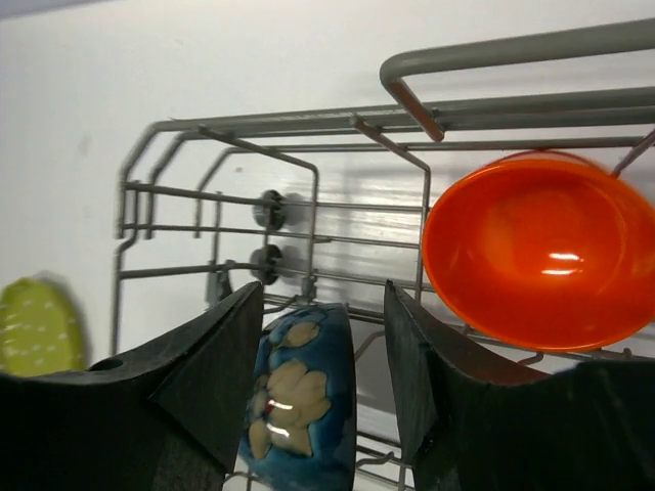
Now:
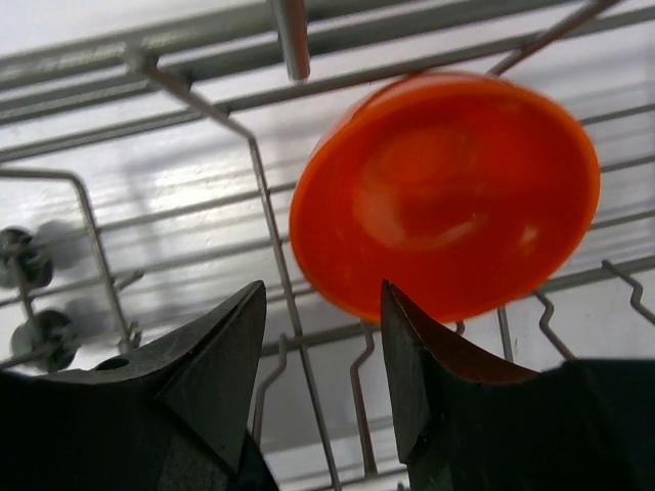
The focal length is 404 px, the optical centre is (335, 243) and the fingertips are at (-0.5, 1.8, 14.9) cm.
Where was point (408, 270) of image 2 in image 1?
[511, 296]
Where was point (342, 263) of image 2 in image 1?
[459, 275]
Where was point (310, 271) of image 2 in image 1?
[432, 274]
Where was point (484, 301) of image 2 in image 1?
[562, 341]
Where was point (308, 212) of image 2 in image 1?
[437, 224]
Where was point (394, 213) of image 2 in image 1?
[509, 248]
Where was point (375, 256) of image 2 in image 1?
[487, 277]
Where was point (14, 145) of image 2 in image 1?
[291, 143]
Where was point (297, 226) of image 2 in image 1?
[427, 236]
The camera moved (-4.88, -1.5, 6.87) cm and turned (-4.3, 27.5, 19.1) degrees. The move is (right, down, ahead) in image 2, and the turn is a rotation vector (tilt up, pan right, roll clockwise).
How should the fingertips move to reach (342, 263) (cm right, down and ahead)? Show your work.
Same point in image 1: (459, 275)
Lens distortion: small
Without the rotation = (459, 275) rotated by (4.3, -27.5, -19.1) degrees = (262, 235)
Parallax in x = 262 - 342 = -80 px
Pixels from centre = 262 - 335 = -73 px
Depth = (focal length * move right - pixels from centre * move ahead) / parallax = (404 * (-4.88) - (-73) * 6.87) / (-80) = (-1971.52 - (-501.51)) / (-80) = -1470.01 / (-80) = 18.4 cm
Right of the camera = (x - centre x) * depth / focal length = (342 - 335) * 18.4 / 404 = 0.3 cm
Down from the camera = (y - centre y) * depth / focal length = (263 - 243) * 18.4 / 404 = 0.9 cm
From the fingertips = (right, down, depth) - fingertips = (0.3, 0.9, 18.4) - (-0.5, 1.8, 14.9) = (0.8, -0.9, 3.5) cm
Between the fingers? no
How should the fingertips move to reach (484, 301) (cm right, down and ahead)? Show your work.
Same point in image 1: (562, 341)
Lens distortion: small
Without the rotation = (562, 341) rotated by (4.3, -27.5, -19.1) degrees = (361, 260)
Parallax in x = 361 - 484 = -123 px
Pixels from centre = 361 - 335 = 26 px
Depth = (focal length * move right - pixels from centre * move ahead) / parallax = (404 * (-4.88) - 26 * 6.87) / (-123) = (-1971.52 - 178.62) / (-123) = -2150.14 / (-123) = 17.5 cm
Right of the camera = (x - centre x) * depth / focal length = (484 - 335) * 17.5 / 404 = 6.5 cm
Down from the camera = (y - centre y) * depth / focal length = (301 - 243) * 17.5 / 404 = 2.5 cm
From the fingertips = (right, down, depth) - fingertips = (6.5, 2.5, 17.5) - (-0.5, 1.8, 14.9) = (7.0, 0.7, 2.6) cm
Between the fingers? no
